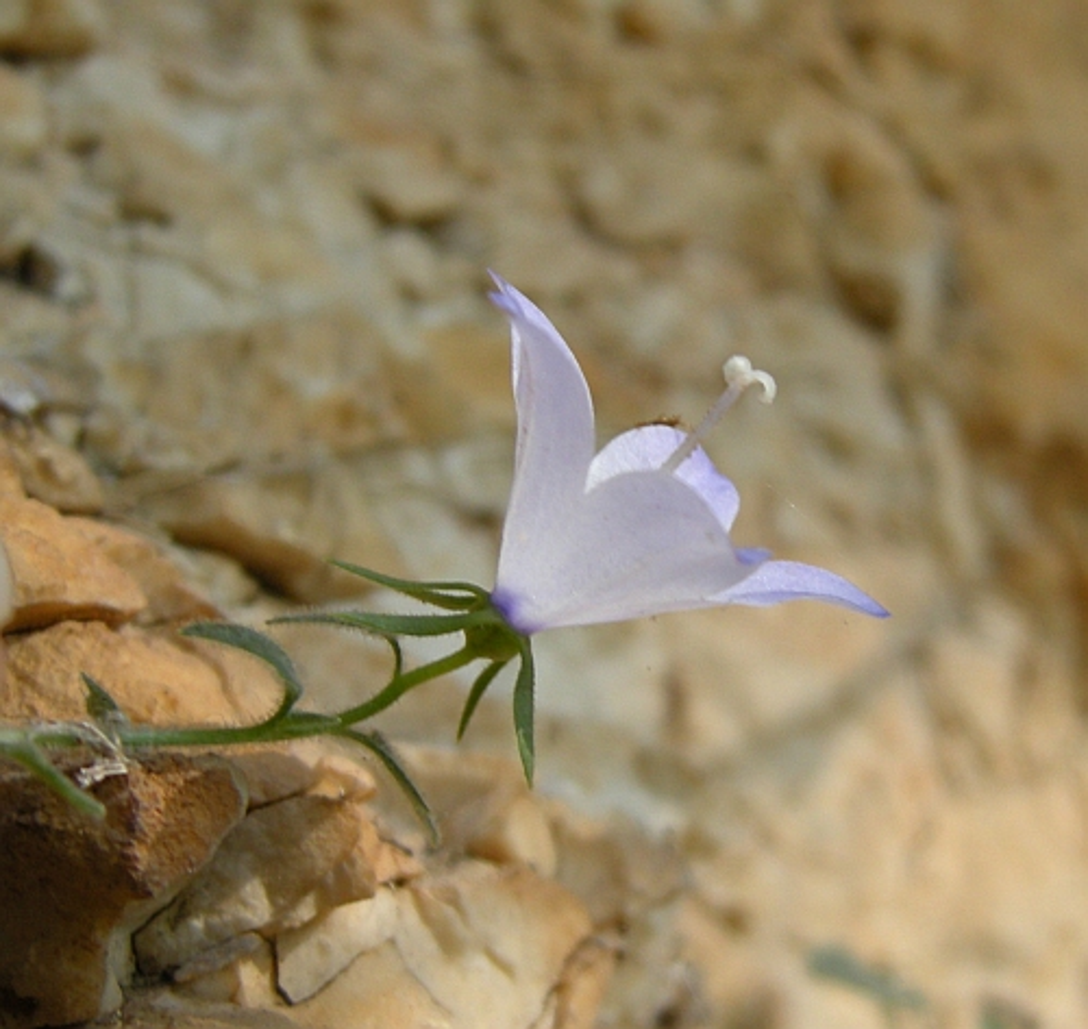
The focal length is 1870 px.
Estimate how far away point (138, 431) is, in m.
0.155
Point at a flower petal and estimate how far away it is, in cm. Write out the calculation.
Pixel: (542, 425)
Opposite edges: (527, 299), (547, 538)
Apparent size = sqrt((547 - 527)^2 + (538 - 299)^2) = 240 px
Actual size: about 1.4 cm
Distance = focal length * actual size / apparent size = 1870 * 1.4 / 240 = 10.9 cm
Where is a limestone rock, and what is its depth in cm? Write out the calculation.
Pixel: (264, 882)
Opposite edges: (138, 958), (360, 821)
Apparent size = sqrt((360 - 138)^2 + (958 - 821)^2) = 261 px
Actual size: about 1.7 cm
Distance = focal length * actual size / apparent size = 1870 * 1.7 / 261 = 12.2 cm
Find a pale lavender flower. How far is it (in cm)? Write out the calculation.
Pixel: (623, 507)
Opposite edges: (492, 299), (880, 616)
Apparent size = sqrt((880 - 492)^2 + (616 - 299)^2) = 501 px
Actual size: about 2.9 cm
Distance = focal length * actual size / apparent size = 1870 * 2.9 / 501 = 10.8 cm
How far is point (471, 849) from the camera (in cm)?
14.0
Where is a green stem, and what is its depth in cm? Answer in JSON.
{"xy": [408, 686], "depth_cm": 11.2}
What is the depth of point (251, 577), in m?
0.155
